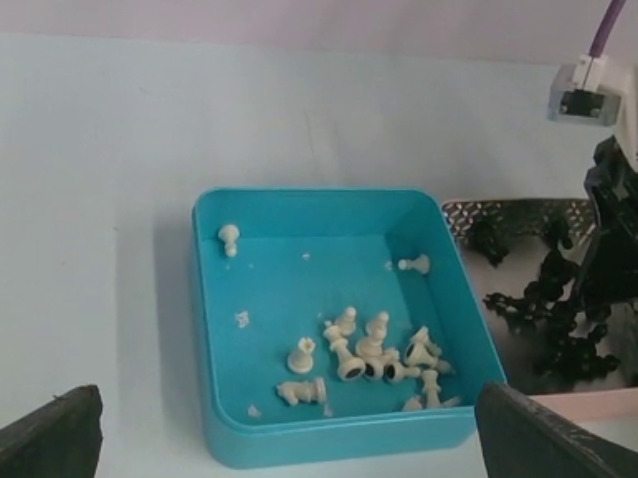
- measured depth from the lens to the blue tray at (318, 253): 509 mm
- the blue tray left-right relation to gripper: right
